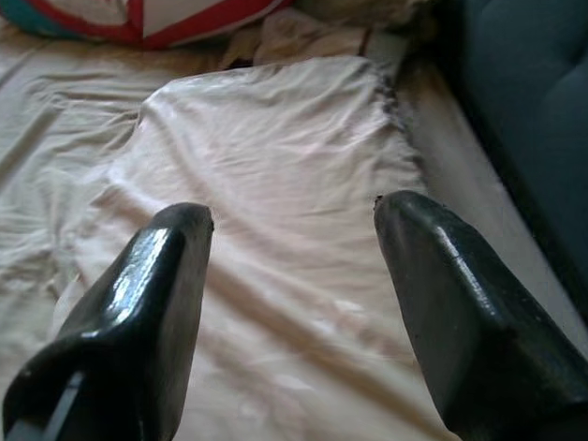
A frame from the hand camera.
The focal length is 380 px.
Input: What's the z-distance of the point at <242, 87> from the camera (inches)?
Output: 21.3 inches.
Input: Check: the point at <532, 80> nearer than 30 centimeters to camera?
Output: Nope.
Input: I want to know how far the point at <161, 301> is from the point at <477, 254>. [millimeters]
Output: 55 millimeters.
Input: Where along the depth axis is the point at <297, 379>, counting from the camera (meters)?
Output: 0.243 meters.
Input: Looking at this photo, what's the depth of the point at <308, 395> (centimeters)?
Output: 23.6 centimeters.
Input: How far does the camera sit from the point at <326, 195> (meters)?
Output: 0.367 meters.
